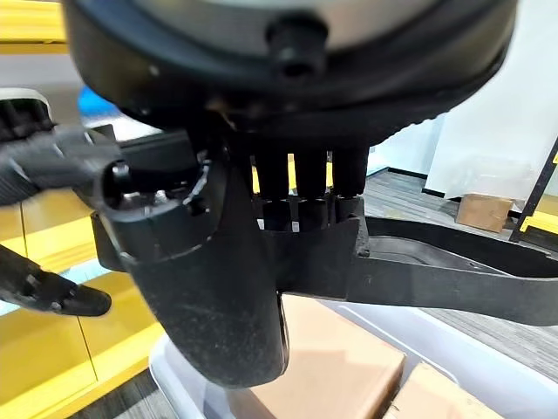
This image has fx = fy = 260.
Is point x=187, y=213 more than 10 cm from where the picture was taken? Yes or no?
No.
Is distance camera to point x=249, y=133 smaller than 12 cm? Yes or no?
Yes.
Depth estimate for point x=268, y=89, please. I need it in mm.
53 mm.
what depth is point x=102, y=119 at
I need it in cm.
10 cm.
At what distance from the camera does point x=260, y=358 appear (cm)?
8 cm.
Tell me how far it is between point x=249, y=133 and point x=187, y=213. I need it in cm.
3 cm.
